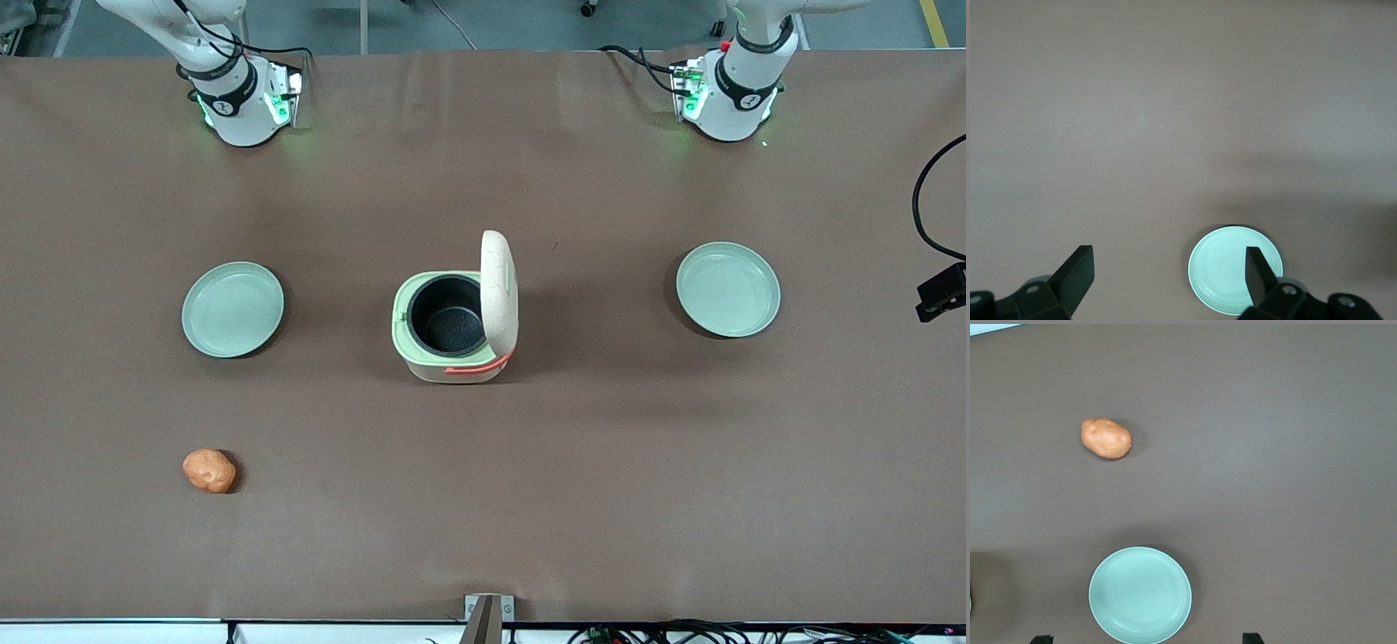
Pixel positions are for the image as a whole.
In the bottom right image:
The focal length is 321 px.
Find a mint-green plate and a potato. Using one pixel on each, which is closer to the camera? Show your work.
Mint-green plate: pixel (1140, 594), depth ≈ 63.5 cm
Potato: pixel (1107, 438), depth ≈ 55.5 cm
Comparison: 55.5 < 63.5
Closer: potato
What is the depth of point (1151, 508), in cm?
62.1
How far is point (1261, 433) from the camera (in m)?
0.597
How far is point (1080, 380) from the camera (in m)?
0.598
